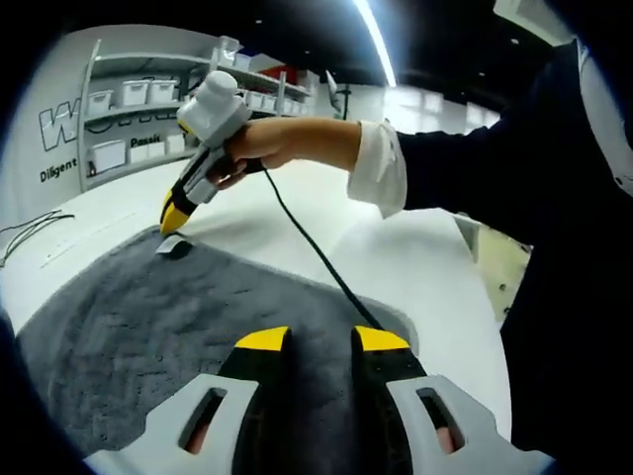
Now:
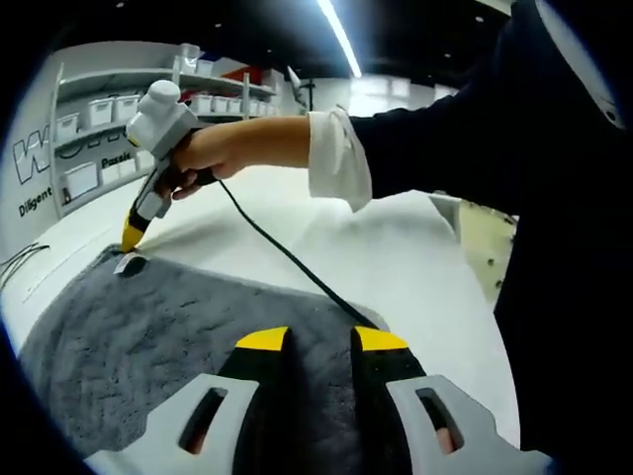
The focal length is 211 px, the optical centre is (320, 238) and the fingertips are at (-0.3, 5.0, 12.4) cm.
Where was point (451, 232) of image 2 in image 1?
[468, 251]
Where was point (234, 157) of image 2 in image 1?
[286, 151]
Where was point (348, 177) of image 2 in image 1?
[388, 187]
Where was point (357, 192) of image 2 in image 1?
[393, 201]
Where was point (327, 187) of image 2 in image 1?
[368, 193]
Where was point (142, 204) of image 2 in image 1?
[193, 188]
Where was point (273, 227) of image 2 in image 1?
[308, 223]
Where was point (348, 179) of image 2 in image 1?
[388, 188]
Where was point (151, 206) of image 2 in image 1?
[202, 191]
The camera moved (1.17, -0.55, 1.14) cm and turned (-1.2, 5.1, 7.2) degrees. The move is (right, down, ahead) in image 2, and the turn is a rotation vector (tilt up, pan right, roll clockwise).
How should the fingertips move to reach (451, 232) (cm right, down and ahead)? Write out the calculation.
Same point in image 1: (468, 251)
Lens distortion: too large to triangulate
Estimated depth ≈ 28.1 cm
Right of the camera ≈ 20.4 cm
Down from the camera ≈ -0.9 cm
From the fingertips = (right, down, depth) − fingertips = (20.4, -0.9, 28.1) − (-0.3, 5.0, 12.4) = (20.7, -5.9, 15.7) cm
Would closing now pinch that exact spot? no
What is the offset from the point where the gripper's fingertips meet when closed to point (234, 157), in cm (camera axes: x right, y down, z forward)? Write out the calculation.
Same point in image 1: (286, 151)
Lens distortion: too large to triangulate
Estimated depth ≈ 20.2 cm
Right of the camera ≈ -9.1 cm
Down from the camera ≈ -8.6 cm
From the fingertips = (right, down, depth) − fingertips = (-9.1, -8.6, 20.2) − (-0.3, 5.0, 12.4) = (-8.8, -13.6, 7.8) cm
Would closing now pinch that exact spot? no
